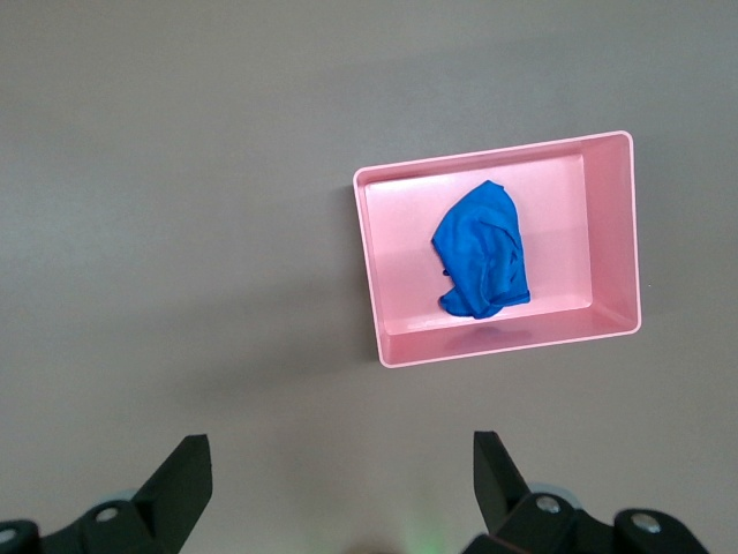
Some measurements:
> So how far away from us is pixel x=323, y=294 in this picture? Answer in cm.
63 centimetres
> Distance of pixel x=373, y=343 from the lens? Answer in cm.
64 centimetres
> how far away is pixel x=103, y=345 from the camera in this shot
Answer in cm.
64 centimetres
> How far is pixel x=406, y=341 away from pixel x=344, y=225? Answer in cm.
18 centimetres
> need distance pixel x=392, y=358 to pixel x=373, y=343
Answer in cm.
8 centimetres
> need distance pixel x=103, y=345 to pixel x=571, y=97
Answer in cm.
74 centimetres
